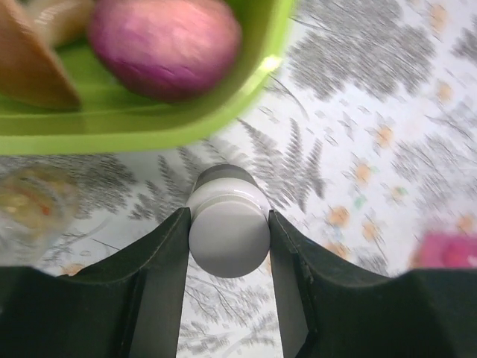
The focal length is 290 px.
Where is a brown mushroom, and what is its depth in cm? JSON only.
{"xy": [33, 77], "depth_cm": 13.0}
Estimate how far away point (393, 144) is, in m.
0.245
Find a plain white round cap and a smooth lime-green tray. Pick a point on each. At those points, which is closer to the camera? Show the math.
Plain white round cap: pixel (229, 235), depth ≈ 13.5 cm
Smooth lime-green tray: pixel (118, 121), depth ≈ 15.8 cm
Compare the depths: 13.5 < 15.8
Closer: plain white round cap
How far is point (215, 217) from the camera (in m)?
0.134
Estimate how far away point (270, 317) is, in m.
0.270
